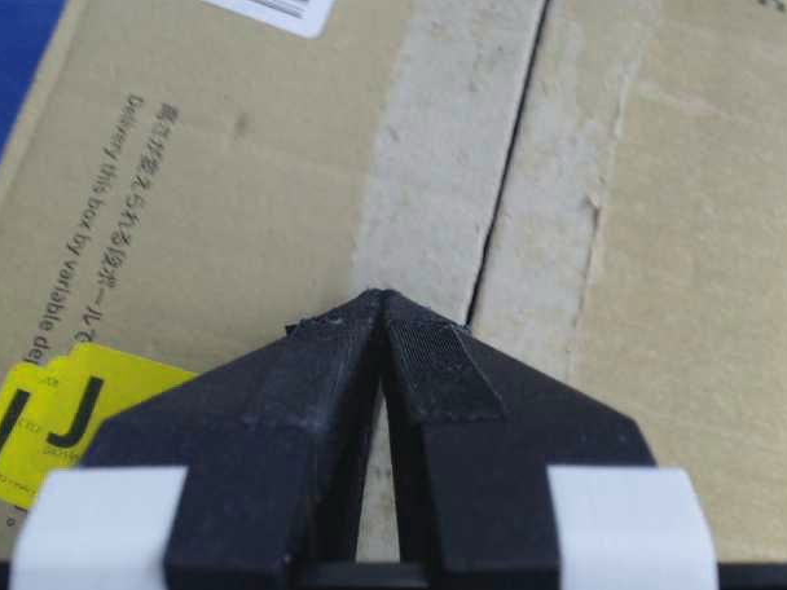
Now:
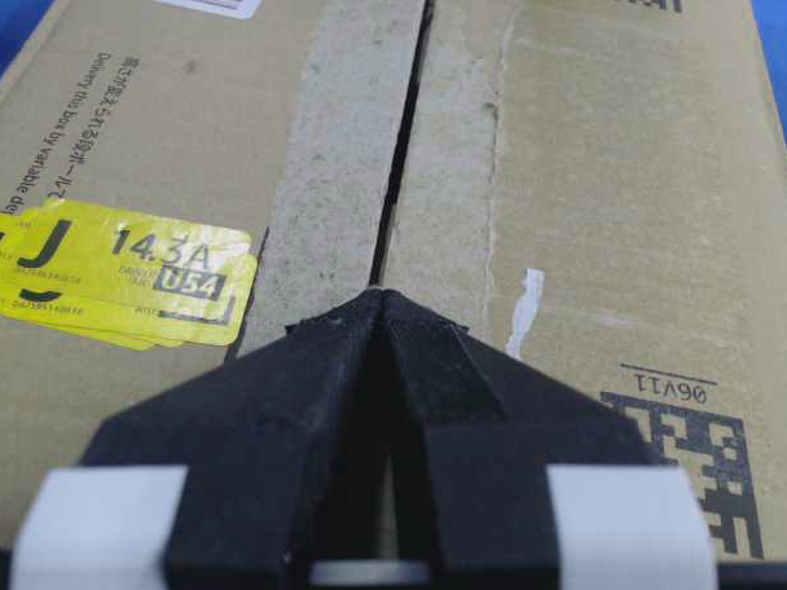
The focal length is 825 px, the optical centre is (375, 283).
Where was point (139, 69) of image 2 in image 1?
[178, 126]
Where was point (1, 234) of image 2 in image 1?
[27, 395]
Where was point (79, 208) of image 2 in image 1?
[112, 359]
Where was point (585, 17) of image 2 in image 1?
[732, 43]
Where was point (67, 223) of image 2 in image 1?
[100, 381]
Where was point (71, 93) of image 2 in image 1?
[97, 167]
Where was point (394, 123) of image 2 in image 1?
[480, 232]
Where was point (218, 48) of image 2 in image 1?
[275, 91]
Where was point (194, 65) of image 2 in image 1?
[246, 122]
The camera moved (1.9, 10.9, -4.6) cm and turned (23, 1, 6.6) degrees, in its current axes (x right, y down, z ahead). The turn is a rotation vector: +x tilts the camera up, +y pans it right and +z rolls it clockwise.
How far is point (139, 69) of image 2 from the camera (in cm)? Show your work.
Match in image 1: (178, 126)
Lens distortion: small
Without the rotation = (178, 126) rotated by (-23, -1, -6.6) degrees = (163, 486)
Shift in y = 486 - 69 = 417 px
Pixels from centre = 486 - 283 = 203 px
Depth = (focal length · move down - pixels from centre · move ahead) / shift = (825 · 10.9 - 203 · (-4.6)) / 417 = (8992.5 - (-933.8)) / 417 = 9926.3 / 417 = 23.8 cm
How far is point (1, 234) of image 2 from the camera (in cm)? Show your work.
Match in image 1: (27, 395)
Lens distortion: small
Without the rotation = (27, 395) rotated by (-23, -1, -6.6) degrees = (-10, 827)
Shift in y = 827 - 234 = 593 px
Pixels from centre = 827 - 283 = 544 px
Depth = (focal length · move down - pixels from centre · move ahead) / shift = (825 · 10.9 - 544 · (-4.6)) / 593 = (8992.5 - (-2502.4)) / 593 = 11494.9 / 593 = 19.4 cm
